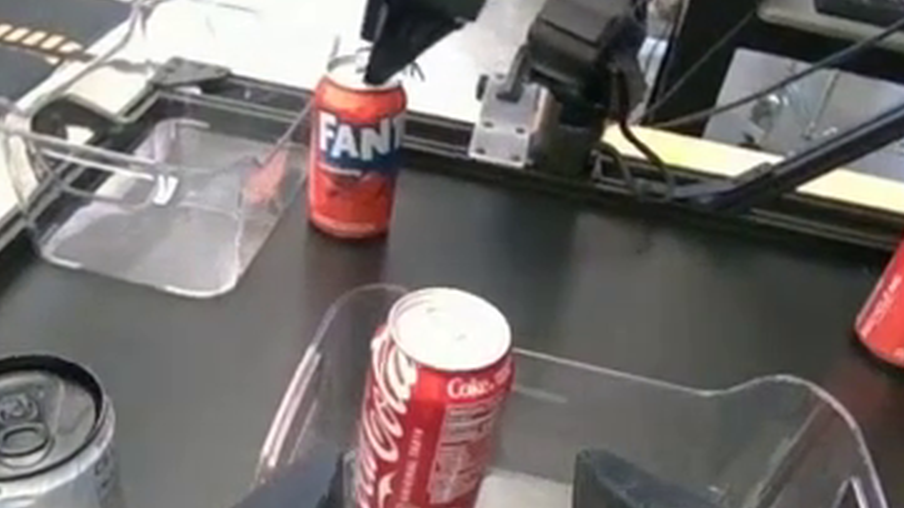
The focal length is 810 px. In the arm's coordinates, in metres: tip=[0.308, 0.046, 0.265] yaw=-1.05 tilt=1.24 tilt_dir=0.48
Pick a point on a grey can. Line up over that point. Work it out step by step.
Grey can: pixel (23, 496)
Where the gripper would land: below the image
Offset right in the image ≈ -0.113 m
Offset up in the image ≈ 0.089 m
Image right, in the arm's axes = (cos(yaw), sin(yaw)) = (cos(-1.05), sin(-1.05)) = (0.498, -0.867)
Image up, in the arm's axes = (-sin(yaw), cos(yaw)) = (0.867, 0.498)
Move = offset right × image right + offset up × image up = -0.113 × (0.498, -0.867) + 0.089 × (0.867, 0.498) = (0.021, 0.142) m
Target = tip + move = (0.308, 0.046) + (0.021, 0.142) = (0.329, 0.188) m
Distance to move = √(0.021² + 0.142²) = 0.144 m
Lined up to begin with (within 0.02 m)? 0.144 ≥ 0.02, so no
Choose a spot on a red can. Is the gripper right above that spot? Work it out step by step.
Red can: pixel (429, 414)
Where the gripper would land: below the image
Offset right in the image ≈ 0.019 m
Offset up in the image ≈ 0.182 m
Image right, in the arm's axes = (cos(yaw), sin(yaw)) = (cos(-1.05), sin(-1.05)) = (0.498, -0.867)
Image up, in the arm's axes = (-sin(yaw), cos(yaw)) = (0.867, 0.498)
Move = offset right × image right + offset up × image up = 0.019 × (0.498, -0.867) + 0.182 × (0.867, 0.498) = (0.167, 0.074) m
Target = tip + move = (0.308, 0.046) + (0.167, 0.074) = (0.475, 0.120) m
Distance to move = √(0.167² + 0.074²) = 0.183 m
Lined up (within 0.02 m)? 0.183 ≥ 0.02, so no
